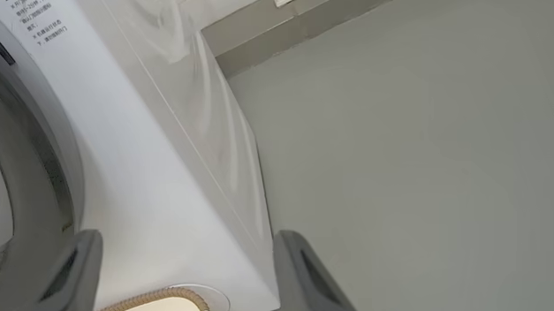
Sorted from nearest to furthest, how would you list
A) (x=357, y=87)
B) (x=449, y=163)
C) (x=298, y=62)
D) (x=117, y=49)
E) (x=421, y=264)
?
(x=117, y=49) < (x=421, y=264) < (x=449, y=163) < (x=357, y=87) < (x=298, y=62)

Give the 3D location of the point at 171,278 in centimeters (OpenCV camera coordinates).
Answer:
(-13.4, 16.1, 54.2)

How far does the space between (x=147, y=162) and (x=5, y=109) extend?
0.15 m

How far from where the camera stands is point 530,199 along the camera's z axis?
625 millimetres

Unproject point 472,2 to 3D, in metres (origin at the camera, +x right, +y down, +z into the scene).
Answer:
(0.392, -0.314, 1.011)

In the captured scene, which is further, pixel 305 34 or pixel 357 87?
pixel 305 34

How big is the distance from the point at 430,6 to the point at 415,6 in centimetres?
3.5

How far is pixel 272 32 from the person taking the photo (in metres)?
1.16

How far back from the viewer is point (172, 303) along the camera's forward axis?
536mm

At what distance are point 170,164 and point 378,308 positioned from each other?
33.4 cm

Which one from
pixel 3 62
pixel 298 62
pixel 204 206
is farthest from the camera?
pixel 298 62

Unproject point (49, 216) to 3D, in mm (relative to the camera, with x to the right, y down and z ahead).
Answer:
(-224, 61, 392)

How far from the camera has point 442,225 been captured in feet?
2.10

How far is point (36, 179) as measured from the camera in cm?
36.3

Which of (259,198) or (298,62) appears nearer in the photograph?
(259,198)

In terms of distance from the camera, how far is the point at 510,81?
2.617 ft

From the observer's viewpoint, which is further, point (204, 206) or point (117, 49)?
point (204, 206)

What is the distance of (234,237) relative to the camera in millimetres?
514

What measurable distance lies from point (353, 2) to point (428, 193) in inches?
25.20

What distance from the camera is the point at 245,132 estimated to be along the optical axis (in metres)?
0.82

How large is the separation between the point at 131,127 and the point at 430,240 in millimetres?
432

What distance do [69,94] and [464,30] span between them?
2.689 ft

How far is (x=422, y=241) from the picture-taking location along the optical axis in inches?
24.84
